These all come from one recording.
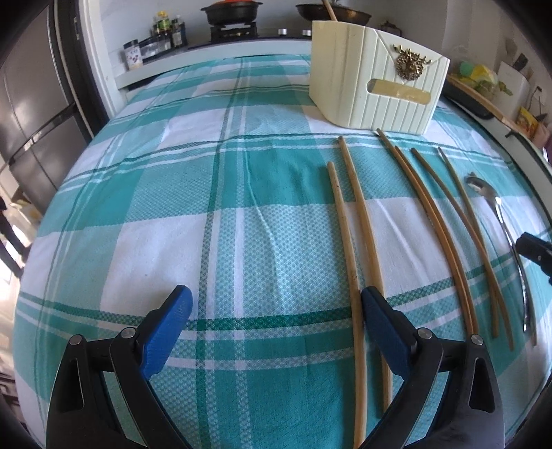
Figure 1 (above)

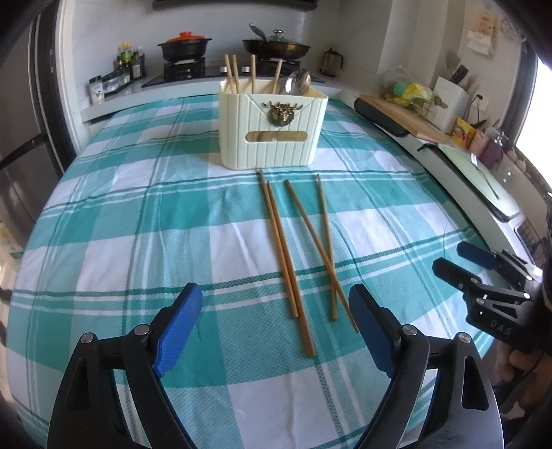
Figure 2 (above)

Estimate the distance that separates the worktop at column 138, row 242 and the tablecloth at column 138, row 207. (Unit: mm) I'd say 63 mm.
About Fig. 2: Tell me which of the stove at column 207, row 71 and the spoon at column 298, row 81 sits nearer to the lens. The nearer one is the spoon.
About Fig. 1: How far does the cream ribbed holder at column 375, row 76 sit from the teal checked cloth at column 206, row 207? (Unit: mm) roughly 209 mm
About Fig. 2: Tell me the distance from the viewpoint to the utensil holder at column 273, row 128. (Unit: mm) Maybe 284 mm.
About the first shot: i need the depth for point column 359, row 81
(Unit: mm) The depth is 167 mm.
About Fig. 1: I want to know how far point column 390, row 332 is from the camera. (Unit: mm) It's about 72 mm away.
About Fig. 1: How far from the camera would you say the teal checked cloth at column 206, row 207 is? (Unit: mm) 150 mm from the camera.
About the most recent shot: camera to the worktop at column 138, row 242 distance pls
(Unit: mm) The depth is 217 mm.
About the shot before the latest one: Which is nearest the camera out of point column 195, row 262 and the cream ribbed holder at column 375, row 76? Point column 195, row 262 is nearer the lens.
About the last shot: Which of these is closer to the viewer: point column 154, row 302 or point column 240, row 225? Point column 154, row 302 is nearer the lens.
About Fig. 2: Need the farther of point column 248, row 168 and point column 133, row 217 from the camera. The farther one is point column 248, row 168.
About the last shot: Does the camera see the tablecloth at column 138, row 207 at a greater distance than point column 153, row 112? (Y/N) N
